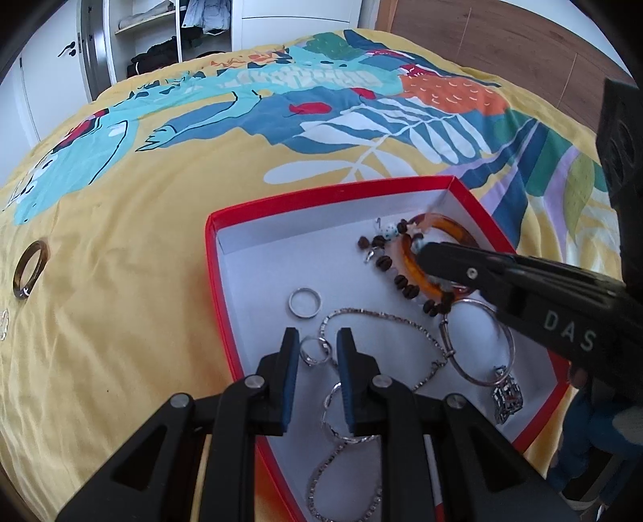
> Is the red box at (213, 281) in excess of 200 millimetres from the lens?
No
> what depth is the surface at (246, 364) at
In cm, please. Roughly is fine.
13 centimetres
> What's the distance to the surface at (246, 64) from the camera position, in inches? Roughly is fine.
20 inches
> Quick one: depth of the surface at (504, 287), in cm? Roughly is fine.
6 centimetres
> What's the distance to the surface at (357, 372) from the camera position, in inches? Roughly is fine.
3 inches
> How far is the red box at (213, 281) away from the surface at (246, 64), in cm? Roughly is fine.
72 centimetres
